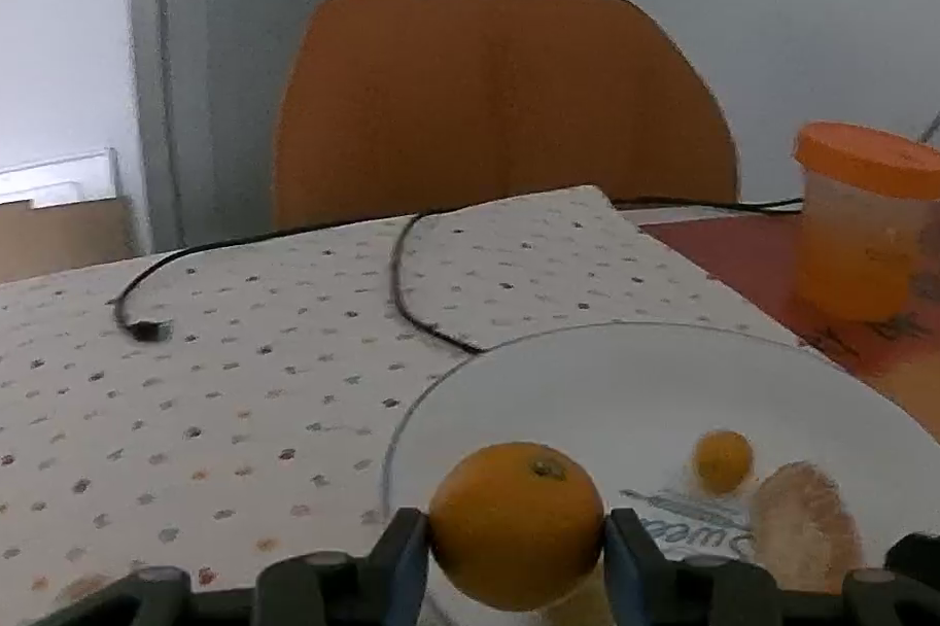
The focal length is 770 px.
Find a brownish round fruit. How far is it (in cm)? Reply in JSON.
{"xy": [514, 514], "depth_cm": 14.6}
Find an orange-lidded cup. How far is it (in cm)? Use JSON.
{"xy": [874, 184], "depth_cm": 40.0}
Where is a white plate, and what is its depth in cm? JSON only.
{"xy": [622, 397], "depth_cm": 32.0}
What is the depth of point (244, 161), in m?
1.58
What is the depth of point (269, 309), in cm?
41.0
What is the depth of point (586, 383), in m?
0.32
